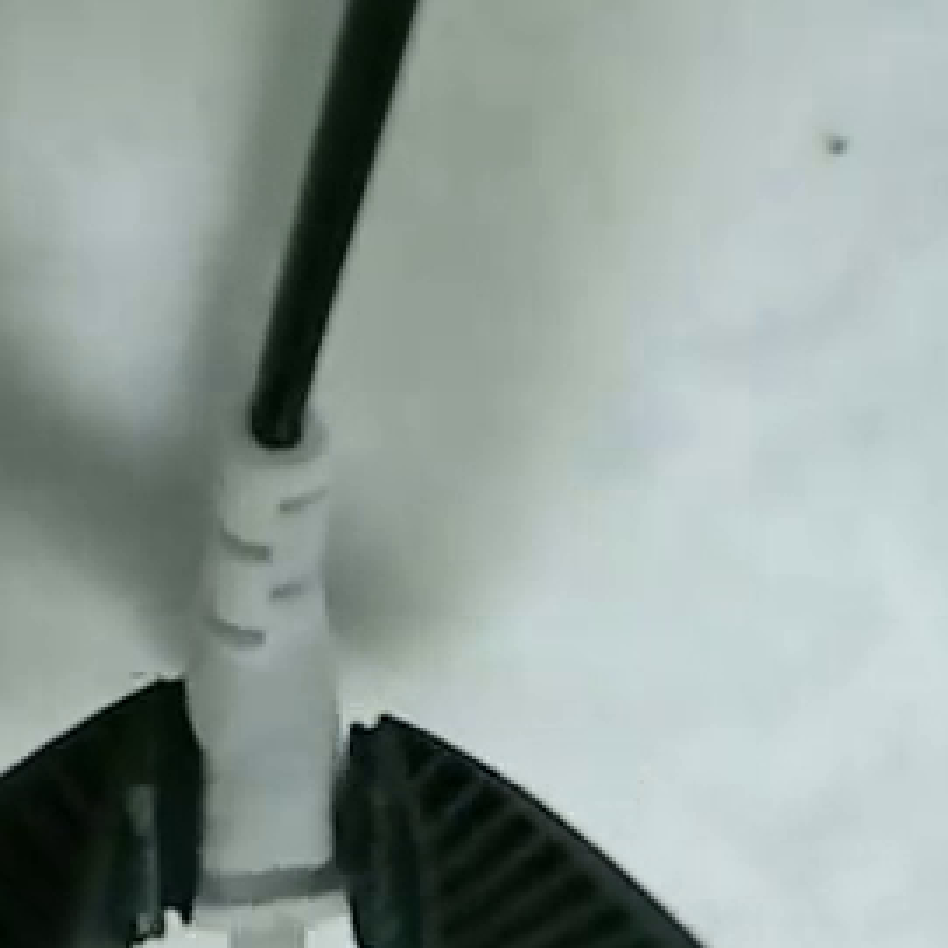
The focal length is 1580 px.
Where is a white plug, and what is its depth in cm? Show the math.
Location: (264, 666)
Opposite edges: (190, 702), (337, 698)
Size in pixels = sqrt((337 - 190)^2 + (702 - 698)^2) = 147 px
Physical size: about 1.1 cm
Depth = focal length * physical size / size in pixels = 1580 * 1.1 / 147 = 11.8 cm
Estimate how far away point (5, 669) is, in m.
0.14
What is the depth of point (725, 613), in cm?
11.6
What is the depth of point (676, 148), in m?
0.09
